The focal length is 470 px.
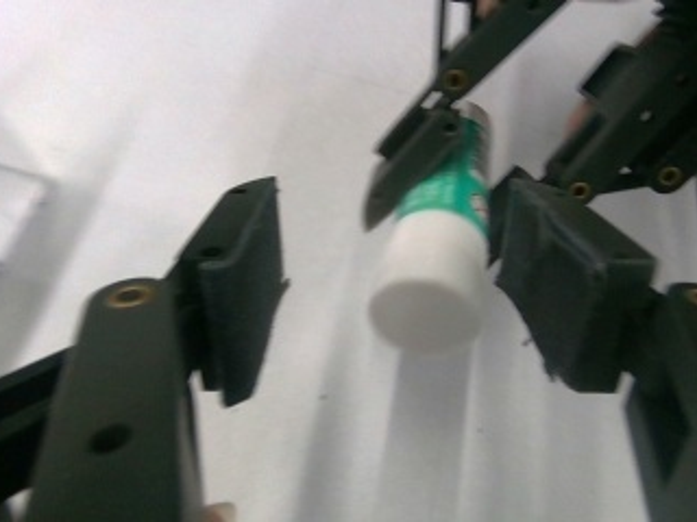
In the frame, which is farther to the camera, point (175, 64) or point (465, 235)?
point (175, 64)

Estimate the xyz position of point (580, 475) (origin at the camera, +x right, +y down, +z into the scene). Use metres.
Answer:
(0.082, 0.075, 0.163)

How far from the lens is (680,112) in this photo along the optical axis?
0.122 m

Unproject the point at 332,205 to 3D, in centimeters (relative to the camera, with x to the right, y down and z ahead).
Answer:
(-0.7, -2.4, 20.0)

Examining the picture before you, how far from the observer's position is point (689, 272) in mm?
208

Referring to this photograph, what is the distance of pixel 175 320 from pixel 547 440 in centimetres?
14.7

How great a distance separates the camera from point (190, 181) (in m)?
0.199

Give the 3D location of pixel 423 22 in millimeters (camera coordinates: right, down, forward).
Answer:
(41, -131, 257)

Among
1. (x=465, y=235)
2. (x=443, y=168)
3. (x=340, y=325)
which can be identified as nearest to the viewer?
(x=465, y=235)

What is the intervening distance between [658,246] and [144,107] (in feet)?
0.793

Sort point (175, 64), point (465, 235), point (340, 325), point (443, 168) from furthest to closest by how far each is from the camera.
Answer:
1. point (175, 64)
2. point (340, 325)
3. point (443, 168)
4. point (465, 235)

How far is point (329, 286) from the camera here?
0.606ft

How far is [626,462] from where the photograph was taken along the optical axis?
0.545 ft

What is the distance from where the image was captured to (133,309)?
2.88 inches

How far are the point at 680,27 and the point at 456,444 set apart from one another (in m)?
0.140

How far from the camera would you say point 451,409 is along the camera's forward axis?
0.553 ft

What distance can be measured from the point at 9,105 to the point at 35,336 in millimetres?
109

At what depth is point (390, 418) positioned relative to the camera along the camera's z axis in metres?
0.166

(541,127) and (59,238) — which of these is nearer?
(59,238)

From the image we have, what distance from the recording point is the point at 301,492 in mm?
153

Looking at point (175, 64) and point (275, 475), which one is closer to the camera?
point (275, 475)

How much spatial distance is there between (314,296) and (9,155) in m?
0.140

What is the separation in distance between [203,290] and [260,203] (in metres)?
0.025
